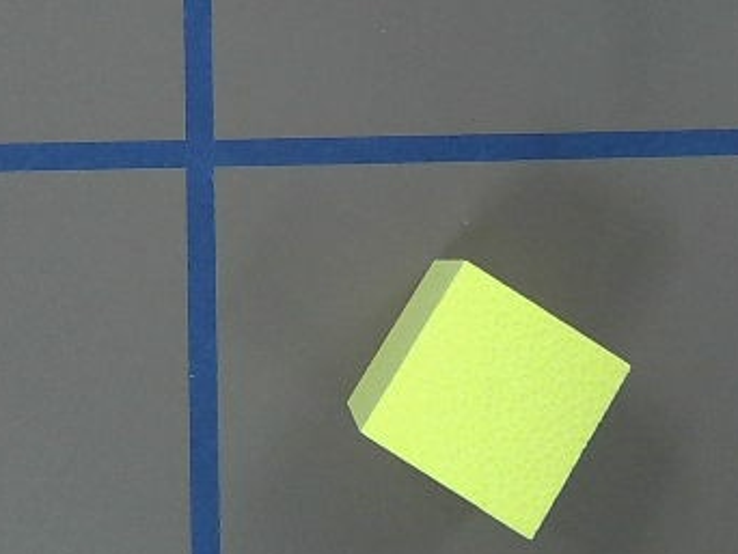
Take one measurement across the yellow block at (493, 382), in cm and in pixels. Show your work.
Physical size ≈ 5.9 cm
Edges: (434, 477), (540, 309)
Size in pixels = sqrt((540 - 434)^2 + (477 - 309)^2) = 199 px
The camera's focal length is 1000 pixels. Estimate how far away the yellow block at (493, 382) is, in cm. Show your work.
Distance from the camera = focal length * physical size / size in pixels = 1000 * 5.9 / 199 = 29.6 cm
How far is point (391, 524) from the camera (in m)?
0.36
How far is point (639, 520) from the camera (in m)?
0.36
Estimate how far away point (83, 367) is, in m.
0.35
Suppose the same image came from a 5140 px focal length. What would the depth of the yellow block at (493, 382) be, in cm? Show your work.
Distance from the camera = focal length * physical size / size in pixels = 5140 * 5.9 / 199 = 152.4 cm
